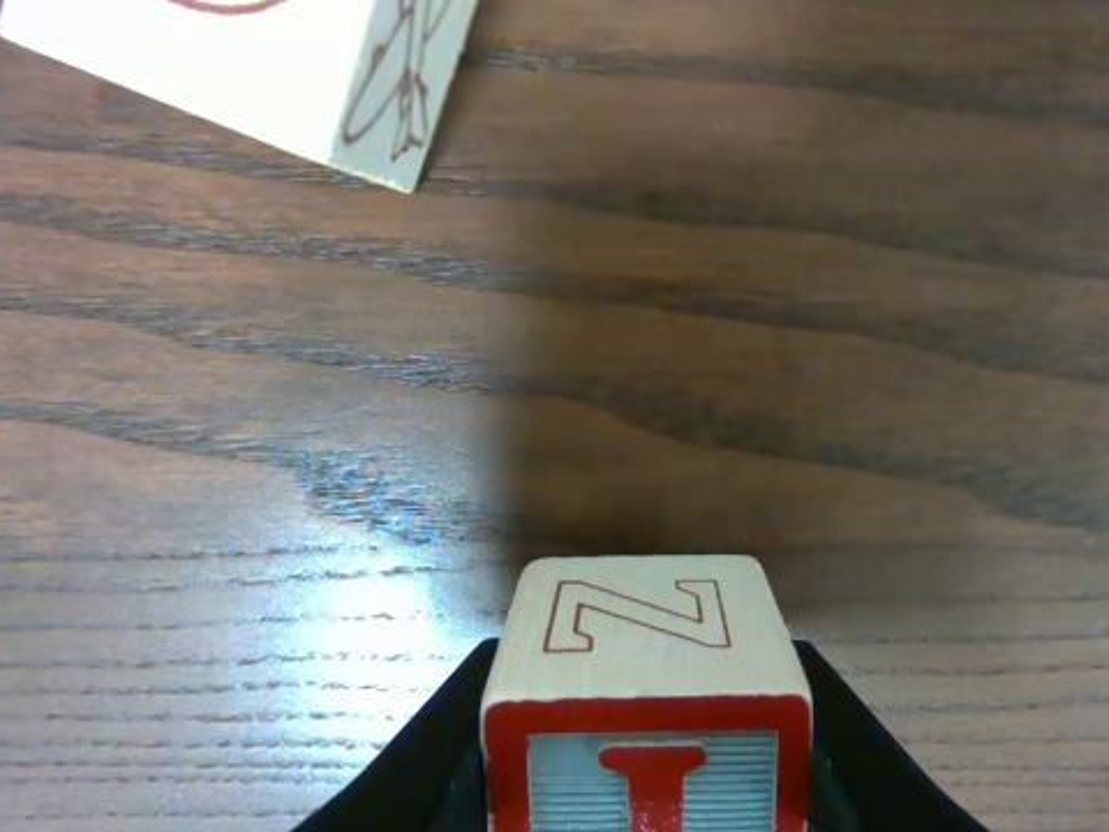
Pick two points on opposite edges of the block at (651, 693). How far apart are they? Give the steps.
True size ≈ 2.9 cm
Opposite edges: (484, 693), (809, 693)
Apparent size = 809 - 484 = 325 px
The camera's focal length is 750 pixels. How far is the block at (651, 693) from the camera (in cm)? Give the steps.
Depth = focal length × true size / apparent size = 750 × 2.9 / 325 = 6.7 cm
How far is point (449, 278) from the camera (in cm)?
9.7
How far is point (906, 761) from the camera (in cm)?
6.4
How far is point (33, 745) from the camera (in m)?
0.11
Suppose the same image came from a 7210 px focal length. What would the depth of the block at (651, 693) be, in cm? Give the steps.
Depth = focal length × true size / apparent size = 7210 × 2.9 / 325 = 64.3 cm
